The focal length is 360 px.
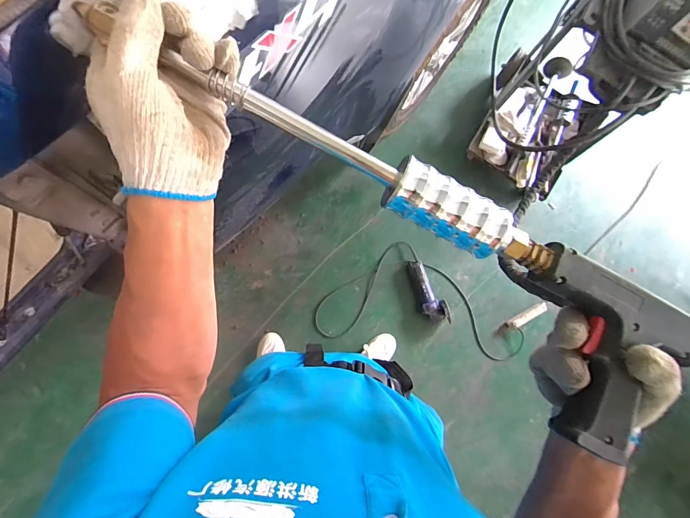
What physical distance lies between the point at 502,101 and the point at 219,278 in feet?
4.491

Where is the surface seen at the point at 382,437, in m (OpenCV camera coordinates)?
(0.036, 0.173, 0.350)

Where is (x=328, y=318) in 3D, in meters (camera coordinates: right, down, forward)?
(-0.064, 0.237, 1.447)

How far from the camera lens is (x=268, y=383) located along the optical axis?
460 millimetres

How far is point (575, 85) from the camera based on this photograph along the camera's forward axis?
5.055ft

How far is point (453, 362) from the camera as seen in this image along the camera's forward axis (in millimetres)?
1467

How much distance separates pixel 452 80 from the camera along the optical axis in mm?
1782

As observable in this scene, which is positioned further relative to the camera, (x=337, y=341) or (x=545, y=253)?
(x=337, y=341)

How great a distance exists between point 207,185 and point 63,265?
0.575 meters

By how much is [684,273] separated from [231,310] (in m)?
1.893

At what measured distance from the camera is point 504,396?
149.9 cm

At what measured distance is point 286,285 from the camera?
147.2 centimetres

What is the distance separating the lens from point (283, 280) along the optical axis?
1.475 metres

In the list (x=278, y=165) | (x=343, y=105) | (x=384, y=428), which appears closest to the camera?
(x=384, y=428)

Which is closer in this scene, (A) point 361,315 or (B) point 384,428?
(B) point 384,428

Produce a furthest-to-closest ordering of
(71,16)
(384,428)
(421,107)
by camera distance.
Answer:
(421,107) → (384,428) → (71,16)

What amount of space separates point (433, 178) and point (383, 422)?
0.257m

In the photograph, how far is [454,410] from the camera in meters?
1.350

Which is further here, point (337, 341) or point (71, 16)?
point (337, 341)

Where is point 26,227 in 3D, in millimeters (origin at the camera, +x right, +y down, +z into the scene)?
(-550, -54, 621)

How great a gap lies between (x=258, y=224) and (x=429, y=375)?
0.904m

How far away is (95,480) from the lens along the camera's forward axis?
23.7 centimetres

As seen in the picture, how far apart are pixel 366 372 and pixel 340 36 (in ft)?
1.629
